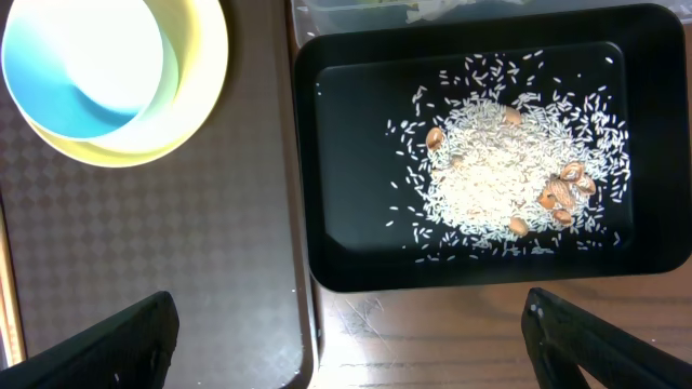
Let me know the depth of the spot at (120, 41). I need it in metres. about 0.296 m
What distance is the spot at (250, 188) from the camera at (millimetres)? about 297 mm
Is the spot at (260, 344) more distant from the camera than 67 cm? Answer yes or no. no
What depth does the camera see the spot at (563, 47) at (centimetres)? about 27.8 cm
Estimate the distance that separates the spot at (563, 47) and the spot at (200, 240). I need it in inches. about 13.3 in
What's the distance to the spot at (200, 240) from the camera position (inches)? about 11.8 in
